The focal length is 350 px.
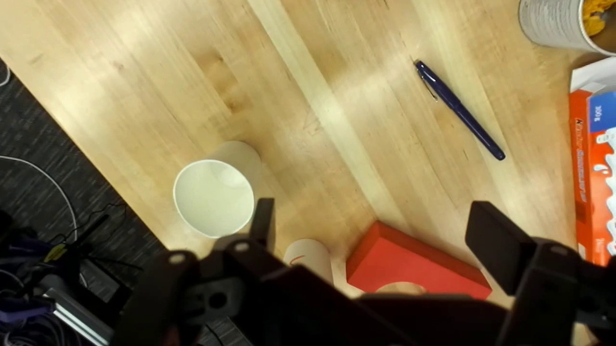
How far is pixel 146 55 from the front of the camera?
0.37m

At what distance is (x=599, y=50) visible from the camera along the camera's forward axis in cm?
25.9

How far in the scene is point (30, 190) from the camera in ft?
5.71

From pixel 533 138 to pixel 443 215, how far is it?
0.409 feet

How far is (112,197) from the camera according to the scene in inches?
68.32

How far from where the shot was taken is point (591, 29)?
0.32 m

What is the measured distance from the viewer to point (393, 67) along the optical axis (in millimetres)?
357

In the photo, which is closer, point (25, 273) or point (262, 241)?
point (262, 241)

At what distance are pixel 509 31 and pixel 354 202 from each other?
0.765 feet

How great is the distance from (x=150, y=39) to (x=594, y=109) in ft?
1.44

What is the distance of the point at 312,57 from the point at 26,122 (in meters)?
1.80

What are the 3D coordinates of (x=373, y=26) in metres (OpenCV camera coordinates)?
(0.063, -0.143, 0.345)

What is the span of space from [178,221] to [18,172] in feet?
5.80

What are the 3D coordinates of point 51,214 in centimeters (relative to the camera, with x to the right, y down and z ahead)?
(-129.6, 21.0, 178.7)

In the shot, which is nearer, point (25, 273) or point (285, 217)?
point (285, 217)

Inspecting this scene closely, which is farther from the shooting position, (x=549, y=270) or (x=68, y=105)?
(x=68, y=105)

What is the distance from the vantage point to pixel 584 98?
0.34 m

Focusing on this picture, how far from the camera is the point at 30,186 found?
1732 millimetres

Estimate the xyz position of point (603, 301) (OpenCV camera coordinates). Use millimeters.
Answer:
(92, 40, 111)

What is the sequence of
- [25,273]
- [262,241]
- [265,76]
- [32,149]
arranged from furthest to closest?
[32,149] > [25,273] > [265,76] > [262,241]

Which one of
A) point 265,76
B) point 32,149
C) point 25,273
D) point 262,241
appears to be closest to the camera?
point 262,241

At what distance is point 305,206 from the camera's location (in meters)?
0.42

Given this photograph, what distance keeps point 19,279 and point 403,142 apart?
757 mm
